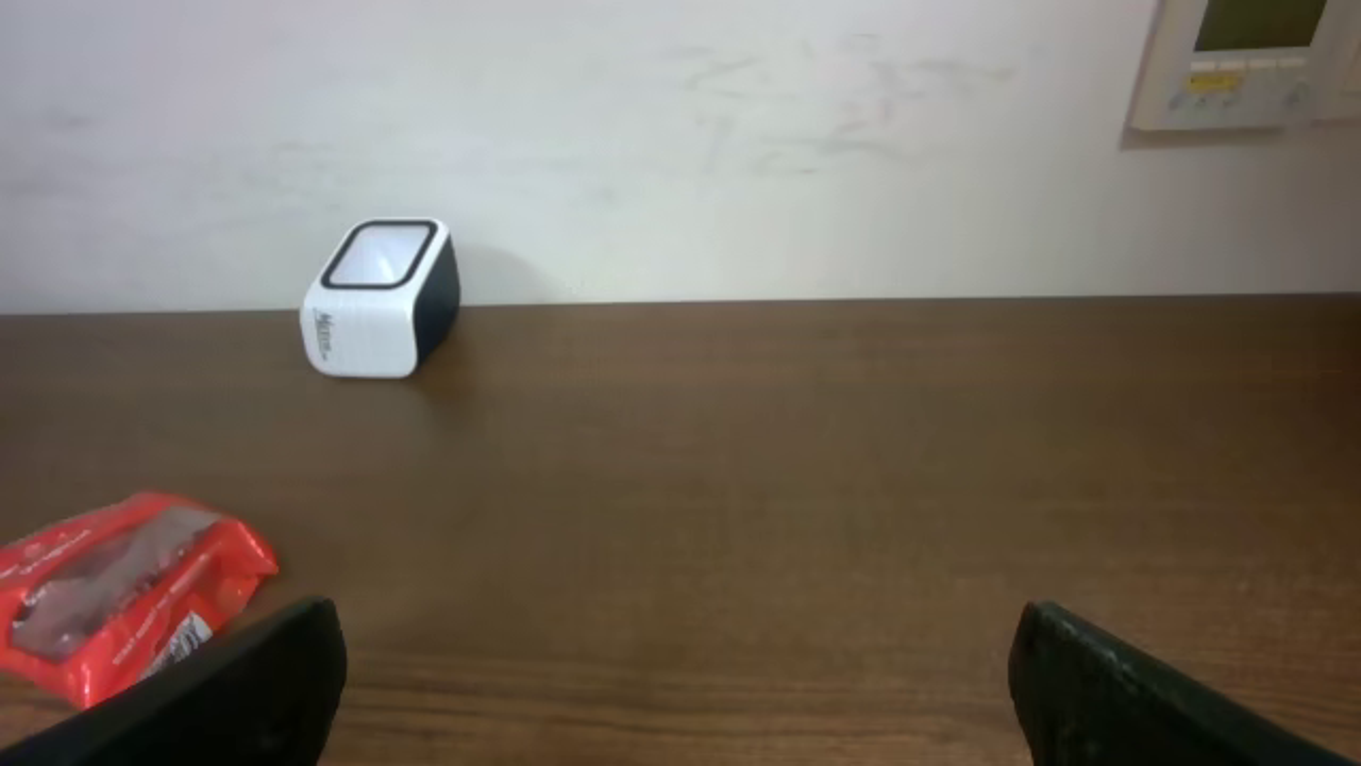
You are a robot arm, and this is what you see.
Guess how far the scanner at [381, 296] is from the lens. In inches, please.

It's 19.9 in away.

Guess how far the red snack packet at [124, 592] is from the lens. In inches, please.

It's 11.3 in away.

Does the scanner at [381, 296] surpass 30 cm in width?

No

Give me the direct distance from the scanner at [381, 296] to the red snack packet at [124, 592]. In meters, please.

It's about 0.266 m.

